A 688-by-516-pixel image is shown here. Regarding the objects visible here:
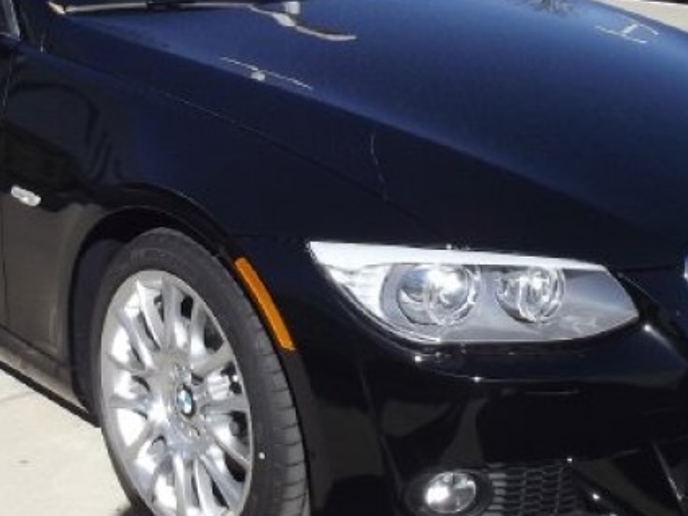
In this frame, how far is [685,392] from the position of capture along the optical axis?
9.00 feet

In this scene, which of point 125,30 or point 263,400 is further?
point 125,30

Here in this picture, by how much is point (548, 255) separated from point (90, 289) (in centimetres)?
114

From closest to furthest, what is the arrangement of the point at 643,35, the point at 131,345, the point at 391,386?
the point at 391,386, the point at 131,345, the point at 643,35

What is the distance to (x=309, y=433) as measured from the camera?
111 inches

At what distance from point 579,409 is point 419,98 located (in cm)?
83

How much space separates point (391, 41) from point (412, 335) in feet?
3.68

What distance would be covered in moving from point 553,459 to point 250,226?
0.73 metres

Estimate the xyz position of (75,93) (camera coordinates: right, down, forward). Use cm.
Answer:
(-63, -39, 334)

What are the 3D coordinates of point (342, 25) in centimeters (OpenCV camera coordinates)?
(0, -60, 370)

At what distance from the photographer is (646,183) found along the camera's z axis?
9.73ft

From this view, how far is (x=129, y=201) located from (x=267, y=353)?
0.52m

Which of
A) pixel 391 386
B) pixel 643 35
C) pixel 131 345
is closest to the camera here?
pixel 391 386

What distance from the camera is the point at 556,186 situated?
9.45 ft

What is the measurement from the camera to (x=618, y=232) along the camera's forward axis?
2.80 metres

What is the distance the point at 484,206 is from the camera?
2801mm

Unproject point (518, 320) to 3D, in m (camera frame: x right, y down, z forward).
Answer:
(0.32, 0.12, 2.72)

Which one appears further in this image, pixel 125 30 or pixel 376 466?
pixel 125 30

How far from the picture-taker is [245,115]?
3047 mm

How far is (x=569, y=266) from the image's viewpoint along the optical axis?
274 centimetres

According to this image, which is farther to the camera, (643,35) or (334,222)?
(643,35)

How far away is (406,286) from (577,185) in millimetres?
437

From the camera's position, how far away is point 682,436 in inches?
108
